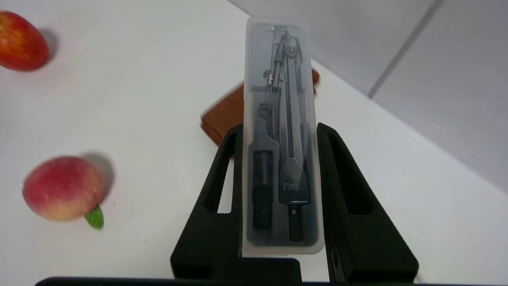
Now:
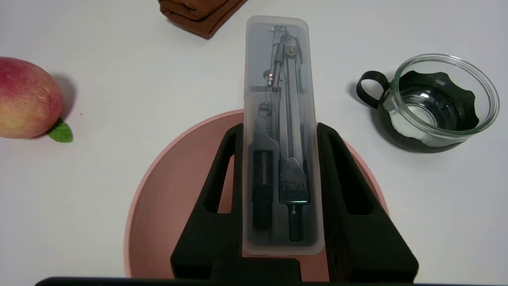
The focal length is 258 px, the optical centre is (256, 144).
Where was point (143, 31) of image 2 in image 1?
[183, 130]
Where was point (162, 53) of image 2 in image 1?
[194, 160]
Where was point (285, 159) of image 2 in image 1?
moved
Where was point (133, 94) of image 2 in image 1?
[161, 196]
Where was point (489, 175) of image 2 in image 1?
out of view
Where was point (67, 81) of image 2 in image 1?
[109, 164]
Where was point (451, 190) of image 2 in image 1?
out of view
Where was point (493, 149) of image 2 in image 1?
out of view
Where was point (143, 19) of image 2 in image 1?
[186, 117]
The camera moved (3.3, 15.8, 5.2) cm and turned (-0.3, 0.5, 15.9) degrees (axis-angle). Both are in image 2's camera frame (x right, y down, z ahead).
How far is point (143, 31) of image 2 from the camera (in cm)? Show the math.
In image 1: (183, 130)
Lens distortion: small
Without the rotation = (183, 130) rotated by (0.3, -0.5, -15.9) degrees = (179, 150)
Shift in y = 150 - 31 = 119 px
Pixels from centre = 150 - 144 = 6 px
Depth = (focal length × move down - pixels from centre × move ahead) / shift = (258 × 15.8 - 6 × 5.2) / 119 = (4076.4 - 31.2) / 119 = 4045.2 / 119 = 34.0 cm
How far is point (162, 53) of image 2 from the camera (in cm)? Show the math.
In image 1: (194, 160)
Lens distortion: small
Without the rotation = (194, 160) rotated by (0.3, -0.5, -15.9) degrees = (198, 175)
Shift in y = 175 - 53 = 122 px
Pixels from centre = 175 - 144 = 31 px
Depth = (focal length × move down - pixels from centre × move ahead) / shift = (258 × 15.8 - 31 × 5.2) / 122 = (4076.4 - 161.2) / 122 = 3915.2 / 122 = 32.1 cm
